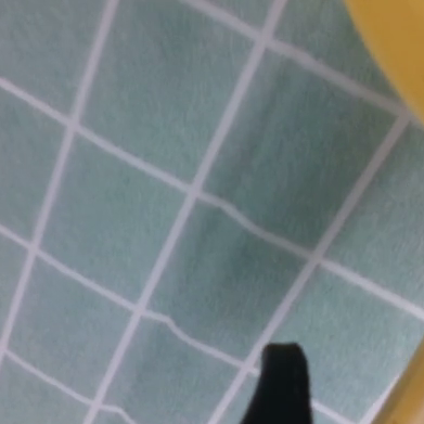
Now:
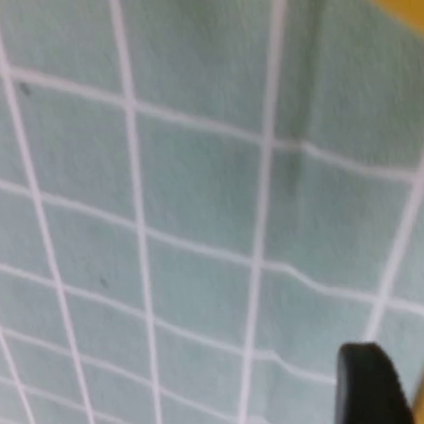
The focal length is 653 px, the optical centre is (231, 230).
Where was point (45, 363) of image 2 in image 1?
out of view
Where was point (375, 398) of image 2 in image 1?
on the gripper
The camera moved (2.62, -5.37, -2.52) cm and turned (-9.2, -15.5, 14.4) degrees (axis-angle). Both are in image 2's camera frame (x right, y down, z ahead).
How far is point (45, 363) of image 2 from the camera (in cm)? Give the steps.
Match in image 1: out of view, so can't triangulate
Depth by eye ~ 31.8 cm
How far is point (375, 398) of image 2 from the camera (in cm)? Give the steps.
Match in image 1: it moves with the camera, so can't triangulate
Depth by eye ~ 9.1 cm
